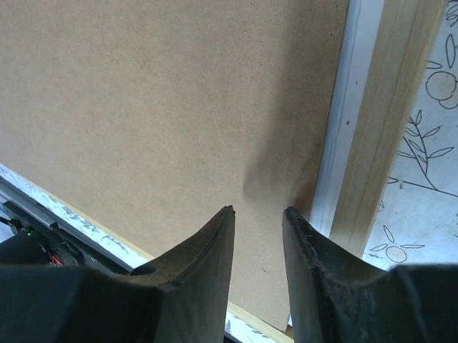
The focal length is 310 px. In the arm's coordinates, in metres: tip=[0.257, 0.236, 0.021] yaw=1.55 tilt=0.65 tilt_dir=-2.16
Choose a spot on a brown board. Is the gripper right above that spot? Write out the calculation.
Brown board: pixel (146, 103)
Where the gripper would land: (268, 203)
Gap right in the image ~ -0.075 m
Gap up in the image ~ 0.040 m
Image right, in the arm's axes = (cos(yaw), sin(yaw)) = (cos(1.55), sin(1.55)) = (0.021, 1.000)
Image up, in the arm's axes = (-sin(yaw), cos(yaw)) = (-1.000, 0.021)
Move = gap right * image right + gap up * image up = -0.075 * (0.021, 1.000) + 0.040 * (-1.000, 0.021) = (-0.042, -0.074) m
New position = tip + move = (0.257, 0.236) + (-0.042, -0.074) = (0.215, 0.162) m
Length of the move = sqrt((-0.042)**2 + (-0.074)**2) = 0.085 m
Lined up (within 0.02 m)? 0.085 >= 0.02, so no
